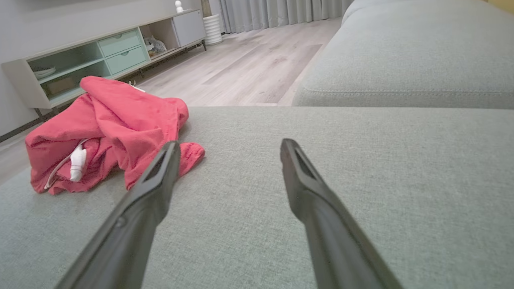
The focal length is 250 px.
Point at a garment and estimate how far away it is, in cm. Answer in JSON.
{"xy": [105, 133], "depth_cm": 28.5}
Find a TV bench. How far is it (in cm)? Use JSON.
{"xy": [105, 58], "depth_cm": 196.2}
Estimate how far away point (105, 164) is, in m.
0.31
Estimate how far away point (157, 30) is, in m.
2.66
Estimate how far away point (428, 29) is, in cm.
61.9
